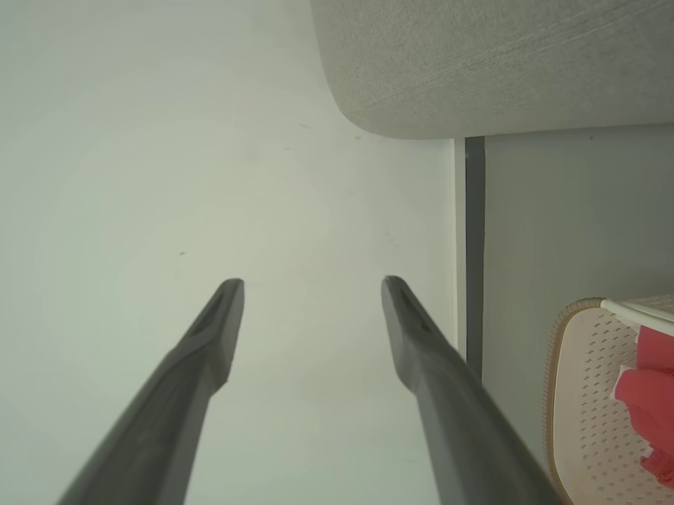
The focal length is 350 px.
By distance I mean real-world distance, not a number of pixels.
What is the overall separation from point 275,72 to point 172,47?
0.154m

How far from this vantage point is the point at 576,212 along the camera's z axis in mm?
492

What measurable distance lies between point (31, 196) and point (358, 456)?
79.5 centimetres

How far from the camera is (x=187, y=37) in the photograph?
0.493 meters

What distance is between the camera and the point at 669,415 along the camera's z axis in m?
0.333

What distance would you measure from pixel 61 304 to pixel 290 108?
497mm

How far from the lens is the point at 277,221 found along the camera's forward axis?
59.4 centimetres

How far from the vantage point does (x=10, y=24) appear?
435 millimetres

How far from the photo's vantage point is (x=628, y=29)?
129 millimetres

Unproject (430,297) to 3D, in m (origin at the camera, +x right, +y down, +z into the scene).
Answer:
(0.189, 0.092, 0.705)

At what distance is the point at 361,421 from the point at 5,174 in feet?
2.555

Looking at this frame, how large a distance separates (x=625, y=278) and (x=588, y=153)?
0.548 feet

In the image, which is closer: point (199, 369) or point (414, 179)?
point (199, 369)

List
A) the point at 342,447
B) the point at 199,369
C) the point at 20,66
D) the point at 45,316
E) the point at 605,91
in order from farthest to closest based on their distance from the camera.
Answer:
1. the point at 342,447
2. the point at 45,316
3. the point at 20,66
4. the point at 605,91
5. the point at 199,369

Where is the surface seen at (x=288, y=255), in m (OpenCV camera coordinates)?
(-0.087, 0.006, 0.614)

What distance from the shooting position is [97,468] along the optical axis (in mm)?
54

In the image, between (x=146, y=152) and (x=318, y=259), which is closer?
(x=146, y=152)

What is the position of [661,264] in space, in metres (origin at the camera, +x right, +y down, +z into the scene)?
(0.372, 0.013, 0.396)

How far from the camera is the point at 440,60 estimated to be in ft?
0.732

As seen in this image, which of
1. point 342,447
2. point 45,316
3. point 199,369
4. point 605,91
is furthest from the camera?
point 342,447

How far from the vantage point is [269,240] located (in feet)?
1.965

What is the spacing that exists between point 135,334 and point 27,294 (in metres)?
0.180

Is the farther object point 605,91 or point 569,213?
point 569,213
